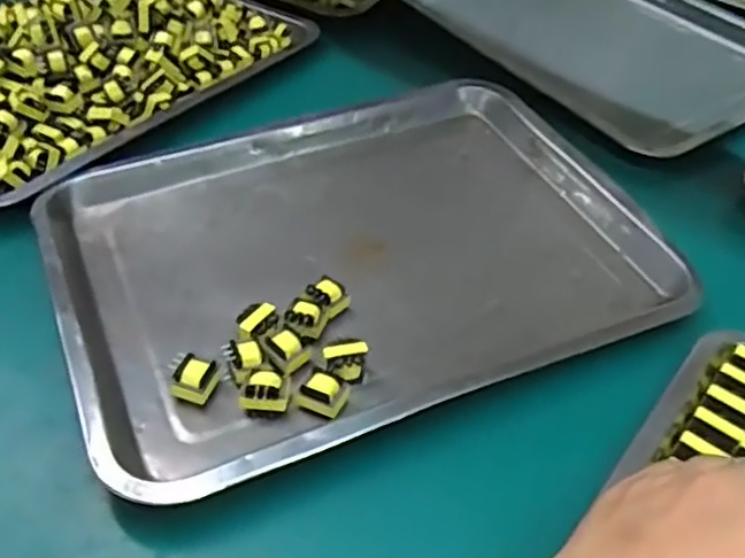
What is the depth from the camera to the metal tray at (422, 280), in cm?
46.6
